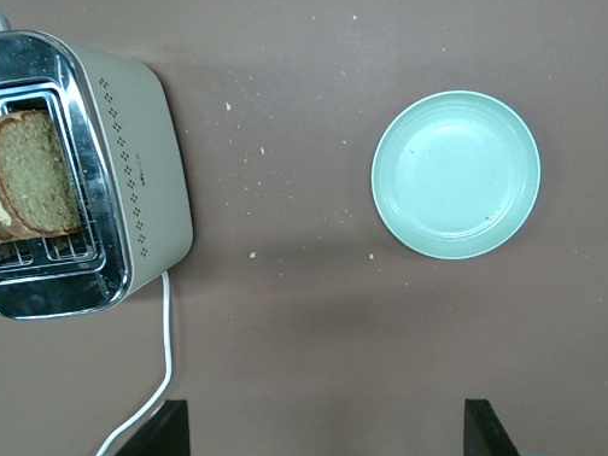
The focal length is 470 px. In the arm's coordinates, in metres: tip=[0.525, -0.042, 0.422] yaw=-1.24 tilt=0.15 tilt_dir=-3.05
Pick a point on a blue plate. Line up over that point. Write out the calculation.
Blue plate: at (456, 165)
Where the gripper would land: (361, 200)
Gap right in the image ≈ 0.115 m
Gap up in the image ≈ 0.043 m
Image right, in the arm's axes = (cos(yaw), sin(yaw)) = (cos(-1.24), sin(-1.24)) = (0.325, -0.946)
Image up, in the arm's axes = (-sin(yaw), cos(yaw)) = (0.946, 0.325)
Move = gap right × image right + gap up × image up = 0.115 × (0.325, -0.946) + 0.043 × (0.946, 0.325) = (0.078, -0.095) m
New position = tip + move = (0.525, -0.042) + (0.078, -0.095) = (0.603, -0.137) m
Length of the move = √(0.078² + (-0.095)²) = 0.123 m
Lined up already (within 0.02 m)? 0.123 ≥ 0.02, so no
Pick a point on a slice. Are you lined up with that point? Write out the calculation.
Slice: at (19, 167)
Where the gripper would land: (361, 200)
Gap right in the image ≈ -0.268 m
Gap up in the image ≈ 0.067 m
Image right, in the arm's axes = (cos(yaw), sin(yaw)) = (cos(-1.24), sin(-1.24)) = (0.325, -0.946)
Image up, in the arm's axes = (-sin(yaw), cos(yaw)) = (0.946, 0.325)
Move = gap right × image right + gap up × image up = -0.268 × (0.325, -0.946) + 0.067 × (0.946, 0.325) = (-0.024, 0.275) m
New position = tip + move = (0.525, -0.042) + (-0.024, 0.275) = (0.501, 0.233) m
Length of the move = √((-0.024)² + 0.275²) = 0.276 m
Lined up (within 0.02 m)? 0.276 ≥ 0.02, so no
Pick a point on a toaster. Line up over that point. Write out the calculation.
Toaster: at (103, 99)
Where the gripper would land: (361, 200)
Gap right in the image ≈ -0.223 m
Gap up in the image ≈ 0.120 m
Image right, in the arm's axes = (cos(yaw), sin(yaw)) = (cos(-1.24), sin(-1.24)) = (0.325, -0.946)
Image up, in the arm's axes = (-sin(yaw), cos(yaw)) = (0.946, 0.325)
Move = gap right × image right + gap up × image up = -0.223 × (0.325, -0.946) + 0.120 × (0.946, 0.325) = (0.041, 0.250) m
New position = tip + move = (0.525, -0.042) + (0.041, 0.250) = (0.566, 0.208) m
Length of the move = √(0.041² + 0.250²) = 0.253 m
Lined up already (within 0.02 m)? 0.253 ≥ 0.02, so no
